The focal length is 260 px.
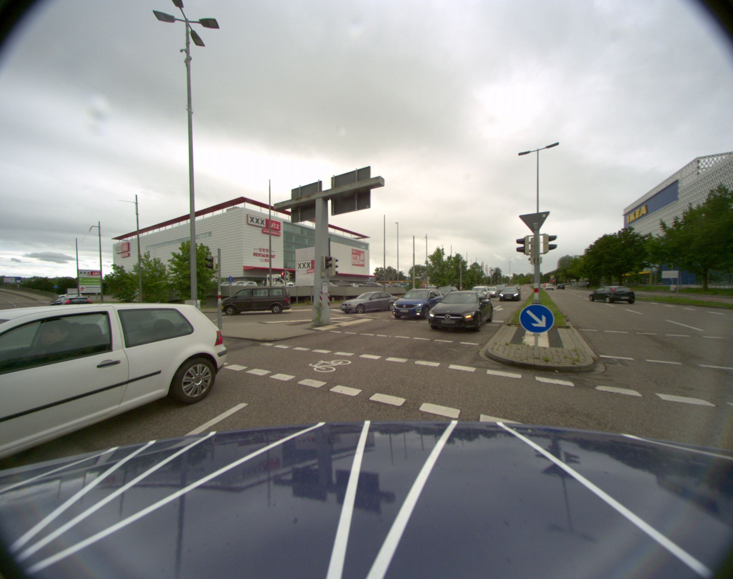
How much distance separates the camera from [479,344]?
25.2 feet

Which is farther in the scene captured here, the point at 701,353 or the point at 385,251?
the point at 385,251

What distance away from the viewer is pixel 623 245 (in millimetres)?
64958

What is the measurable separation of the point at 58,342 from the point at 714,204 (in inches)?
2378

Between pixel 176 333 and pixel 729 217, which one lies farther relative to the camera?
pixel 729 217

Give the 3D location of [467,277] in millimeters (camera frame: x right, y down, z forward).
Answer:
(26861, -3934, 69365)

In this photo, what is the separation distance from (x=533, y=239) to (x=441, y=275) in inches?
2021

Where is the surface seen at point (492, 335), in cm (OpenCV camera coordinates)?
(439, 150, 905)

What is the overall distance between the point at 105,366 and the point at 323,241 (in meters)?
9.24

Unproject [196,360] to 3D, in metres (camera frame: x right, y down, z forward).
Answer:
(-2.44, 0.96, 3.65)

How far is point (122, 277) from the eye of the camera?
43092mm

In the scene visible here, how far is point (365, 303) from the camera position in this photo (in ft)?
55.4

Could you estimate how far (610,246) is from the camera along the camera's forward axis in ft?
224

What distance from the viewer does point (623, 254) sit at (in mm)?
61201

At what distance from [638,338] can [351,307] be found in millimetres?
12733

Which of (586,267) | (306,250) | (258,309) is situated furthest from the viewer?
(586,267)

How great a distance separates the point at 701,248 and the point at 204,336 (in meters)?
58.4

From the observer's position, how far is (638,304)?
20611mm

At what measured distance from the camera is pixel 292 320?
14.5 metres

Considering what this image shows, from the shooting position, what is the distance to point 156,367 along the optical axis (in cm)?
316

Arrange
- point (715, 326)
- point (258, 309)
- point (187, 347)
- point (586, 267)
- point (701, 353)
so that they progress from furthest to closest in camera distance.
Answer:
point (586, 267) > point (258, 309) > point (715, 326) > point (701, 353) > point (187, 347)

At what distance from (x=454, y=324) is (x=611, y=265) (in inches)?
3077

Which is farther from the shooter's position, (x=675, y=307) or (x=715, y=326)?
(x=675, y=307)
